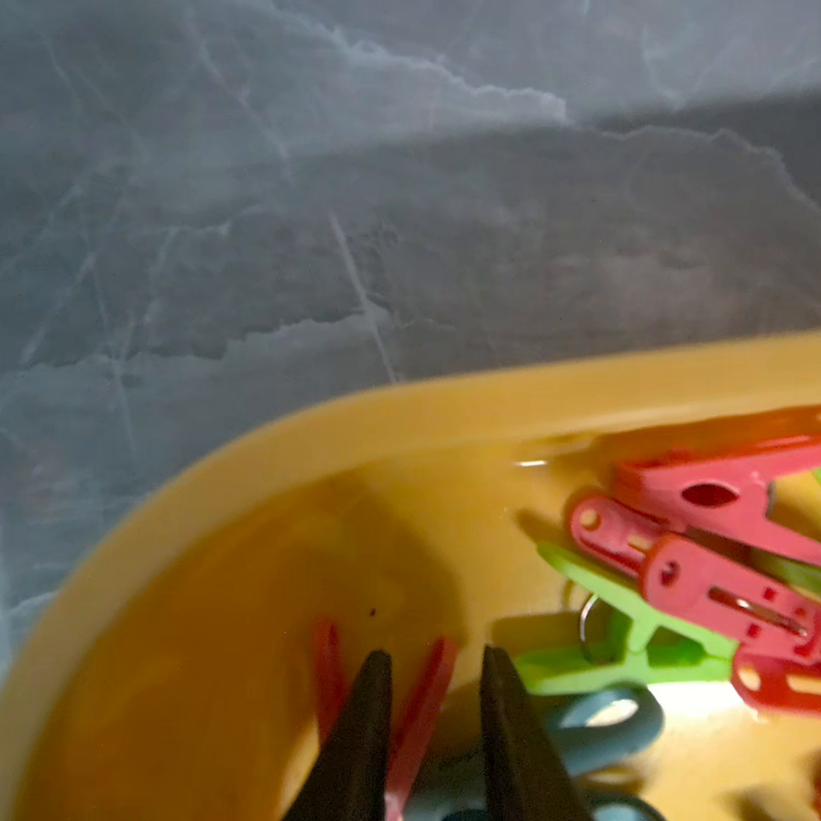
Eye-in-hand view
Facing the lens head-on, would the grey-blue peg at 604,718 be off to your right or left?
left

Between the grey-blue peg at 604,718 and the red peg at 421,703, which would max() with key set to pixel x return, the red peg at 421,703 or the grey-blue peg at 604,718?
the grey-blue peg

